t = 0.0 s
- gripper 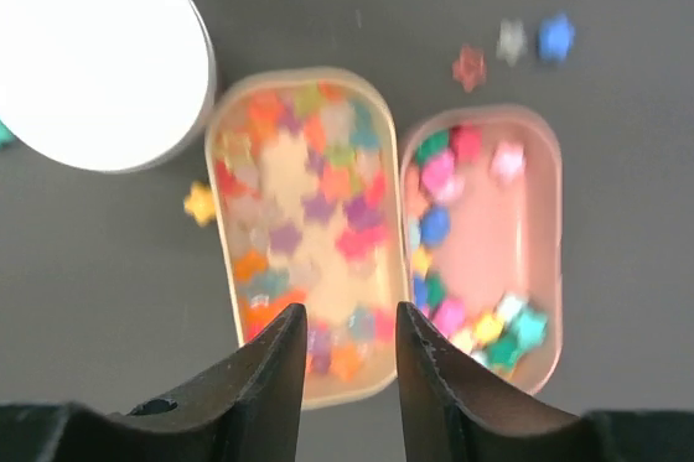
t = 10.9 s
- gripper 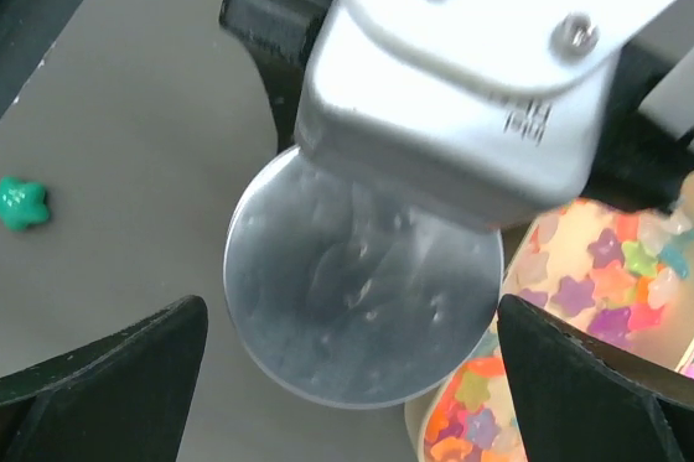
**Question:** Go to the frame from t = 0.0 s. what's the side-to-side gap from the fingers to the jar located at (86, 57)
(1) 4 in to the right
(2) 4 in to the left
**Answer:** 2

